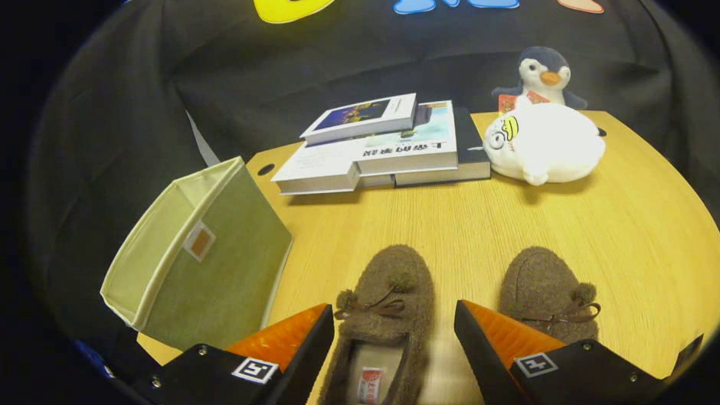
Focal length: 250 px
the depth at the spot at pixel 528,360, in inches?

2.2 inches.

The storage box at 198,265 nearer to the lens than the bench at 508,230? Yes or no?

Yes.

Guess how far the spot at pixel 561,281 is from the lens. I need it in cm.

14.7 centimetres.

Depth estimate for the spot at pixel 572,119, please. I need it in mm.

252 millimetres.

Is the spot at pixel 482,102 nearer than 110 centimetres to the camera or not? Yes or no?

Yes.

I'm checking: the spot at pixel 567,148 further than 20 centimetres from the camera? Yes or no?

Yes.

